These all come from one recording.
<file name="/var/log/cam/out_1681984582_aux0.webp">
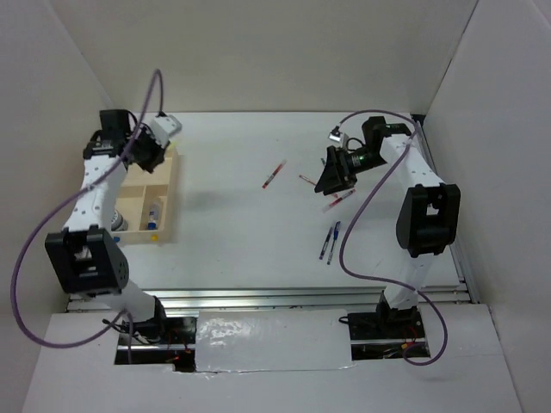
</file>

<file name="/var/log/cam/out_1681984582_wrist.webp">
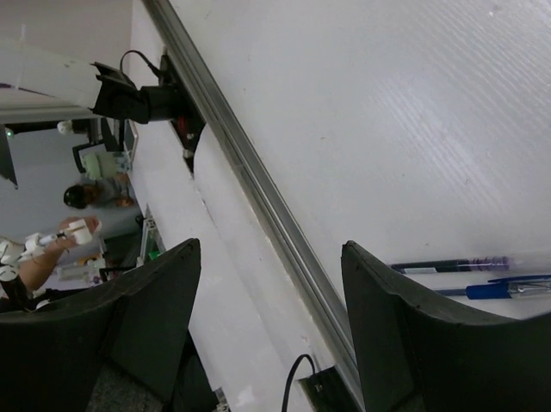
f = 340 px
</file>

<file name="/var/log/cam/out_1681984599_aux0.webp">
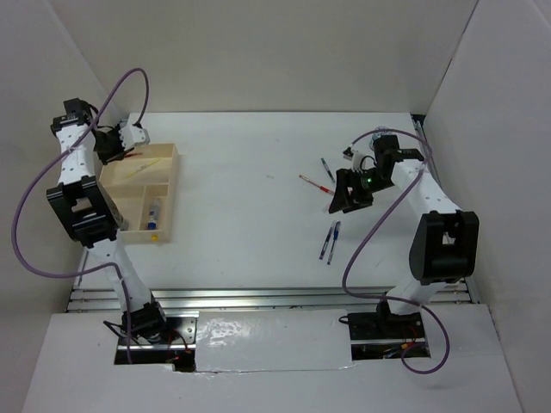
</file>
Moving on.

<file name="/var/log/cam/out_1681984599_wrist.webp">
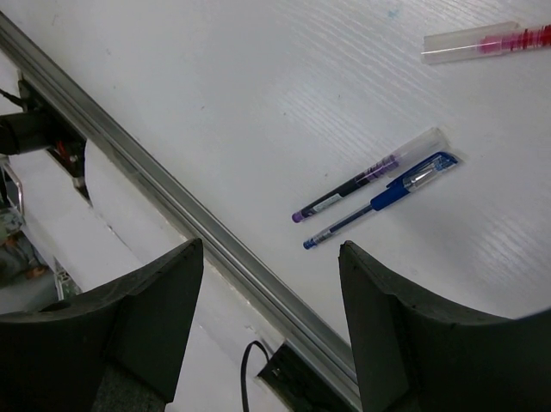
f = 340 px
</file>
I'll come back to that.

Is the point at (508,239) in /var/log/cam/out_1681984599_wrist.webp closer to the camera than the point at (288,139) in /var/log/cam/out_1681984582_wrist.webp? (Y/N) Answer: Y
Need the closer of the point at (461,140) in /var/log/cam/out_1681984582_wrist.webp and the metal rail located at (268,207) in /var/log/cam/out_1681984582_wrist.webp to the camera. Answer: The point at (461,140) in /var/log/cam/out_1681984582_wrist.webp
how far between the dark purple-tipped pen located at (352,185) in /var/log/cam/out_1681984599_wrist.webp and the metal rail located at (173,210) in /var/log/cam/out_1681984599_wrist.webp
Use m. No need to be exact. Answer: Roughly 0.27 meters
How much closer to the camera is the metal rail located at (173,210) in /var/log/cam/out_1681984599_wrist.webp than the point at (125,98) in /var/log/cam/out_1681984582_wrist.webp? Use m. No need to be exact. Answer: 0.09 meters
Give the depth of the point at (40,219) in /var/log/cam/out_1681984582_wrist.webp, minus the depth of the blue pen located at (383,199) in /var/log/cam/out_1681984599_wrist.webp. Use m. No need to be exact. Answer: 2.31 meters
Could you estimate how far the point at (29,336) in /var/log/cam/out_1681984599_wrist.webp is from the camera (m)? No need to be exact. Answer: Roughly 0.05 meters
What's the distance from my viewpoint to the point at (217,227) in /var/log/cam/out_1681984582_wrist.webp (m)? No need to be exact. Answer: Roughly 0.61 meters
